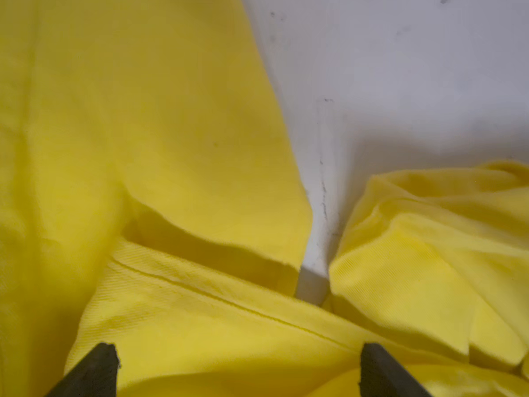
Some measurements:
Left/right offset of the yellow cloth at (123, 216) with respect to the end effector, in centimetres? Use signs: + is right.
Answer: -6.7
